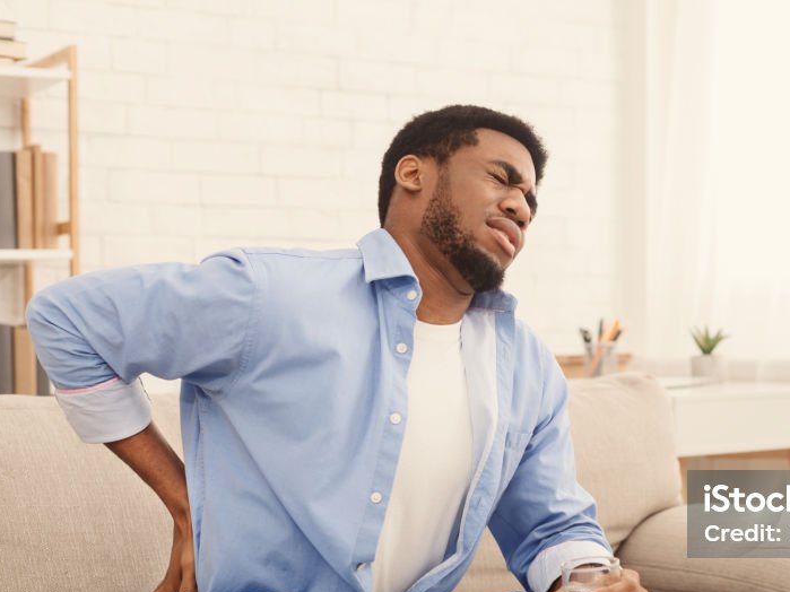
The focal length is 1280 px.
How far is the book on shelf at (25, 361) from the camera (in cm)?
300.8
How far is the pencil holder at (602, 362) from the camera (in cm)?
336.5
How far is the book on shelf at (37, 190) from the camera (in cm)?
303.5
